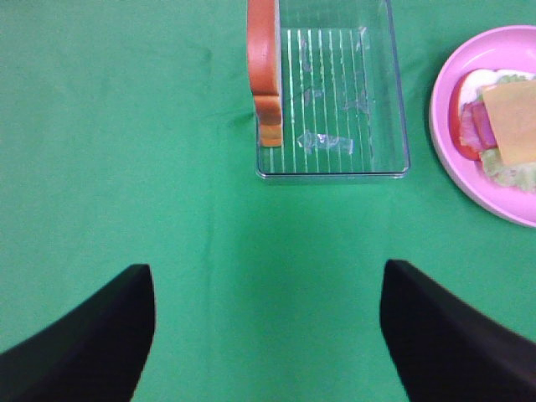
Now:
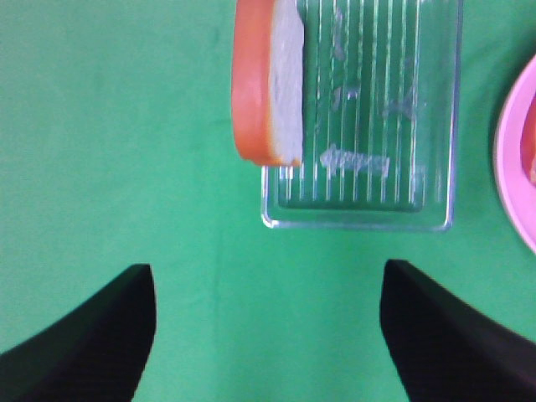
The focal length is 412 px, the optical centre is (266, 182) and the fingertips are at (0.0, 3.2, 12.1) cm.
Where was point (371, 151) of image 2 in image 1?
[338, 134]
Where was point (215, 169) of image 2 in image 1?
[207, 152]
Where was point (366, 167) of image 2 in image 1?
[335, 146]
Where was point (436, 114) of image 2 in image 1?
[383, 108]
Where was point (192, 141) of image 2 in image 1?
[187, 130]
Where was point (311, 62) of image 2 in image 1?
[284, 72]
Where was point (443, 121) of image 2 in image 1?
[389, 113]
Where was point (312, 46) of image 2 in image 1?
[285, 63]
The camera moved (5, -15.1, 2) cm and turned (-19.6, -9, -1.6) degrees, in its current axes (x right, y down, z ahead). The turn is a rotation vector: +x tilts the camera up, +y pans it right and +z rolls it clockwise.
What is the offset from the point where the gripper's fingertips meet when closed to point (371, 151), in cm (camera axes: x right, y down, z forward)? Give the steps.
Match in image 1: (338, 134)
Lens distortion: small
Corrected for the turn = (338, 134) rotated by (19.6, 9, 1.6) degrees = (424, -24)
Parallax in y = -24 − 151 = -175 px
Pixels from centre = -24 − 182 = -206 px
Depth = (focal length × move down − pixels from centre × move ahead) ÷ parallax = (412 × (-15.1) − (-206) × 2) ÷ (-175) = (-6221.2 − (-412)) ÷ (-175) = -5809.2 ÷ (-175) = 33.2 cm
Right of the camera = (x − centre x) × depth ÷ focal length = (371 − 266) × 33.2 ÷ 412 = 8.5 cm
Down from the camera = (y − centre y) × depth ÷ focal length = (151 − 182) × 33.2 ÷ 412 = -2.5 cm
From the fingertips = (right, down, depth) − fingertips = (8.5, -2.5, 33.2) − (0.0, 3.2, 12.1) = (8.5, -5.7, 21.1) cm
Would the fingertips close on that exact spot? no
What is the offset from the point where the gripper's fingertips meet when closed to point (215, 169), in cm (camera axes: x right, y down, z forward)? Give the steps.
Match in image 1: (207, 152)
Lens distortion: small
Corrected for the turn = (207, 152) rotated by (19.6, 9, 1.6) degrees = (273, 1)
Parallax in y = 1 − 169 = -168 px
Pixels from centre = 1 − 182 = -181 px
Depth = (focal length × move down − pixels from centre × move ahead) ÷ parallax = (412 × (-15.1) − (-181) × 2) ÷ (-168) = (-6221.2 − (-362)) ÷ (-168) = -5859.2 ÷ (-168) = 34.9 cm
Right of the camera = (x − centre x) × depth ÷ focal length = (215 − 266) × 34.9 ÷ 412 = -4.3 cm
Down from the camera = (y − centre y) × depth ÷ focal length = (169 − 182) × 34.9 ÷ 412 = -1.1 cm
From the fingertips = (right, down, depth) − fingertips = (-4.3, -1.1, 34.9) − (0.0, 3.2, 12.1) = (-4.3, -4.3, 22.8) cm
Would the fingertips close on that exact spot? no
